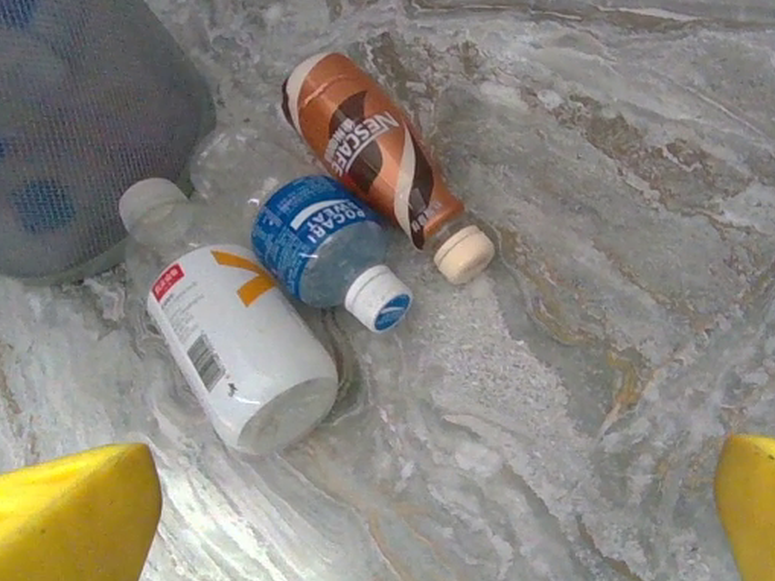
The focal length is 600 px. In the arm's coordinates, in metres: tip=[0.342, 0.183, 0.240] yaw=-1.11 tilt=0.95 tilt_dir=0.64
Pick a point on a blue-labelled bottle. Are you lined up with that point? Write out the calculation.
Blue-labelled bottle: at (318, 239)
Going straight down, the gripper lands at: (548, 528)
Gap right in the picture ≈ -0.098 m
Gap up in the picture ≈ 0.135 m
Picture right, in the arm's axes = (cos(yaw), sin(yaw)) = (cos(-1.11), sin(-1.11)) = (0.445, -0.896)
Picture up, in the arm's axes = (-sin(yaw), cos(yaw)) = (0.896, 0.445)
Move = gap right * picture right + gap up * picture up = -0.098 * (0.445, -0.896) + 0.135 * (0.896, 0.445) = (0.077, 0.148) m
Goal = tip + move = (0.342, 0.183) + (0.077, 0.148) = (0.419, 0.331) m
Length of the move = sqrt(0.077^2 + 0.148^2) = 0.167 m
Lined up (within 0.02 m)? 0.167 >= 0.02, so no
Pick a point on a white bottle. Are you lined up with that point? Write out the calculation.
White bottle: at (262, 376)
Going straight down, the gripper lands at: (548, 528)
Gap right in the picture ≈ -0.122 m
Gap up in the picture ≈ 0.065 m
Picture right, in the arm's axes = (cos(yaw), sin(yaw)) = (cos(-1.11), sin(-1.11)) = (0.445, -0.896)
Picture up, in the arm's axes = (-sin(yaw), cos(yaw)) = (0.896, 0.445)
Move = gap right * picture right + gap up * picture up = -0.122 * (0.445, -0.896) + 0.065 * (0.896, 0.445) = (0.004, 0.138) m
Goal = tip + move = (0.342, 0.183) + (0.004, 0.138) = (0.346, 0.321) m
Length of the move = sqrt(0.004^2 + 0.138^2) = 0.138 m
Lined up (within 0.02 m)? 0.138 >= 0.02, so no
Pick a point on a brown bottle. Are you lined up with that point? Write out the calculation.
Brown bottle: at (366, 140)
Going straight down, the gripper lands at: (548, 528)
Gap right in the picture ≈ -0.076 m
Gap up in the picture ≈ 0.197 m
Picture right, in the arm's axes = (cos(yaw), sin(yaw)) = (cos(-1.11), sin(-1.11)) = (0.445, -0.896)
Picture up, in the arm's axes = (-sin(yaw), cos(yaw)) = (0.896, 0.445)
Move = gap right * picture right + gap up * picture up = -0.076 * (0.445, -0.896) + 0.197 * (0.896, 0.445) = (0.143, 0.156) m
Goal = tip + move = (0.342, 0.183) + (0.143, 0.156) = (0.485, 0.339) m
Length of the move = sqrt(0.143^2 + 0.156^2) = 0.212 m
Lined up (within 0.02 m)? 0.212 >= 0.02, so no
